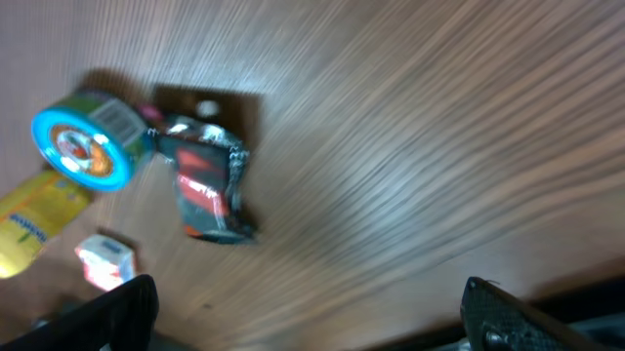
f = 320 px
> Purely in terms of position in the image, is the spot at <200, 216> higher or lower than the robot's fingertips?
Higher
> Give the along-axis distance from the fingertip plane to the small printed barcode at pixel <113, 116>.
14.2 centimetres
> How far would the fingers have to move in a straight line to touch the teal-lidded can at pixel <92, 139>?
19.9 centimetres
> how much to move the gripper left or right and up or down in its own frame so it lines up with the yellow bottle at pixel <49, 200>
23.6 centimetres to the left; 6.7 centimetres down
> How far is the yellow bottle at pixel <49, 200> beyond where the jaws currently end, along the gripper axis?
17.4 centimetres
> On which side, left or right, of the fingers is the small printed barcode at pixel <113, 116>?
Left
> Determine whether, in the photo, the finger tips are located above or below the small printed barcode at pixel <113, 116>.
Below
